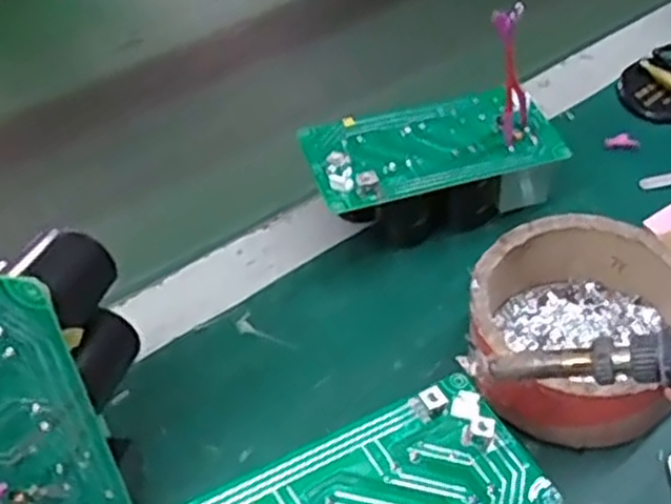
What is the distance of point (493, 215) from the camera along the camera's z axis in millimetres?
516

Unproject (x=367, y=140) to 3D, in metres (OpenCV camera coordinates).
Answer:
(0.023, -0.067, 0.499)

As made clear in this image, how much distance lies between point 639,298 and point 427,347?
130mm

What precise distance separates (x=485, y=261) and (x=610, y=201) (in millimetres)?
156

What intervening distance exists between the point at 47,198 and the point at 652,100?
1.597ft

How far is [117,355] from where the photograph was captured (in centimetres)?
38.8

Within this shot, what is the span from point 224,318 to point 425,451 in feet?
0.599

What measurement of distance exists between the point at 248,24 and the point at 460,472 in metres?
0.513

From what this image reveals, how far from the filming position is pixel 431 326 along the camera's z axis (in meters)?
0.466

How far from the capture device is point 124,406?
1.476ft

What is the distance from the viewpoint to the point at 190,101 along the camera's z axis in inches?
29.13

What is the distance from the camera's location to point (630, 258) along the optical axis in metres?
0.441

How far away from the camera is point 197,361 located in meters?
0.468

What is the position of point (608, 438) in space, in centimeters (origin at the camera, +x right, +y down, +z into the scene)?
(13.9, 9.6, 38.3)

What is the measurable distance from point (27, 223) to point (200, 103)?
168 millimetres

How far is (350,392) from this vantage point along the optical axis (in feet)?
1.456

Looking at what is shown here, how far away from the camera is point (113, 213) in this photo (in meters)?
0.736

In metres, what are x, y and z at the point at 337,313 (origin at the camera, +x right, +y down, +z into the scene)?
(0.004, 0.037, 0.484)
